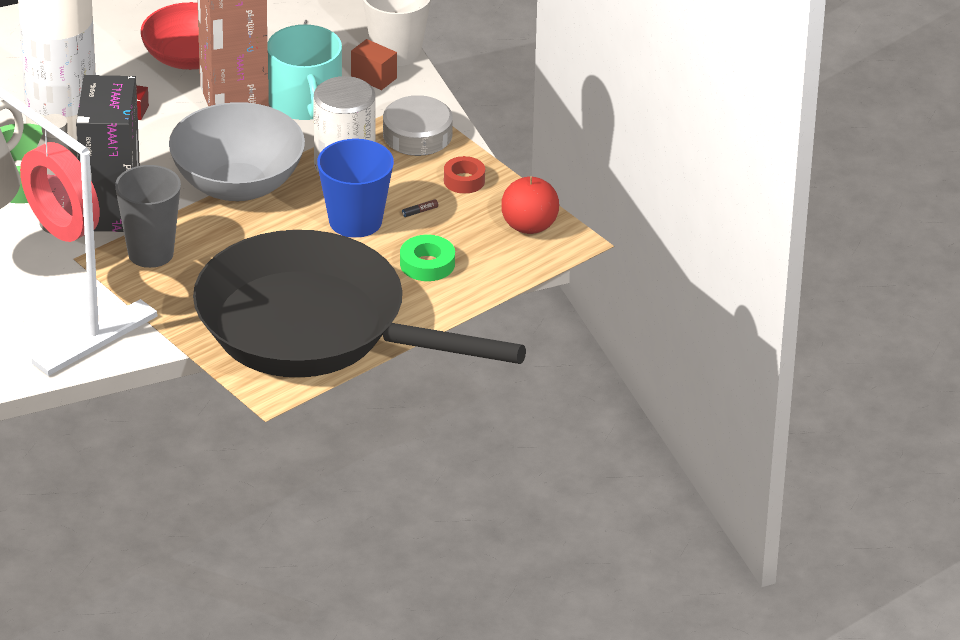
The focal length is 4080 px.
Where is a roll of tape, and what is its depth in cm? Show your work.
Location: (461, 181)
Edges: (444, 175), (484, 175)
Size in the image = 484 - 444 = 40 px
Real size ~ 4.8 cm
Distance from the camera = focal length * real size / size in the image = 4080 * 4.8 / 40 = 489.6 cm
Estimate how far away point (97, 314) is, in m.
4.647
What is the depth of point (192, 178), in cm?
483.4
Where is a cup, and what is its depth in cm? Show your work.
Location: (355, 185)
Edges: (355, 139), (355, 237)
Size in the image = 237 - 139 = 98 px
Real size ~ 11.7 cm
Distance from the camera = focal length * real size / size in the image = 4080 * 11.7 / 98 = 487.1 cm
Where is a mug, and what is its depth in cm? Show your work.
Location: (301, 67)
Edges: (305, 24), (305, 119)
Size in the image = 119 - 24 = 95 px
Real size ~ 12.2 cm
Distance from the camera = focal length * real size / size in the image = 4080 * 12.2 / 95 = 524.0 cm
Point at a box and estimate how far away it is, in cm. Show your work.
Location: (108, 138)
Edges: (104, 75), (111, 231)
Size in the image = sqrt((111 - 104)**2 + (231 - 75)**2) = 156 px
Real size ~ 18.5 cm
Distance from the camera = focal length * real size / size in the image = 4080 * 18.5 / 156 = 483.8 cm
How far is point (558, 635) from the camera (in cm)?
518.3
